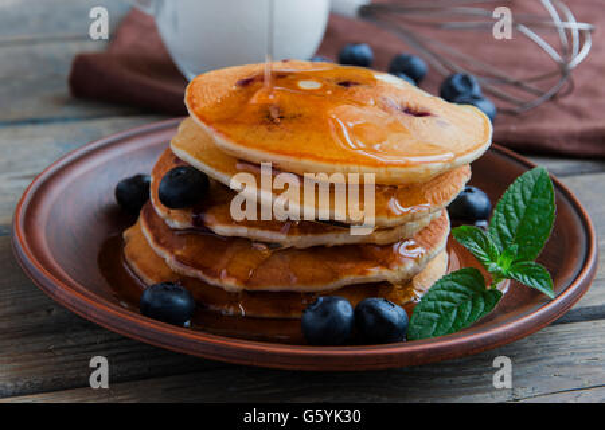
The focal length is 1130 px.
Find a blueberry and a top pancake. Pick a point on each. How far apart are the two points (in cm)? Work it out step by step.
Blueberry: at (381, 321), depth ≈ 32.5 cm
Top pancake: at (336, 121), depth ≈ 34.2 cm
Difference across the image ≈ 6.0 cm
Depth difference = 34.2 - 32.5 = 1.7 cm
Distance = √(difference across the image² + depth difference²) = √(6.0² + 1.7²) = 6.2 cm
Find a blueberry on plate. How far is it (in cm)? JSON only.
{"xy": [167, 303], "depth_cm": 33.3}
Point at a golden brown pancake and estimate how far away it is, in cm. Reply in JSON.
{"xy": [269, 298], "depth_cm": 34.9}
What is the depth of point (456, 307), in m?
0.333
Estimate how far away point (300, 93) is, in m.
0.358
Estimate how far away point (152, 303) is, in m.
0.334
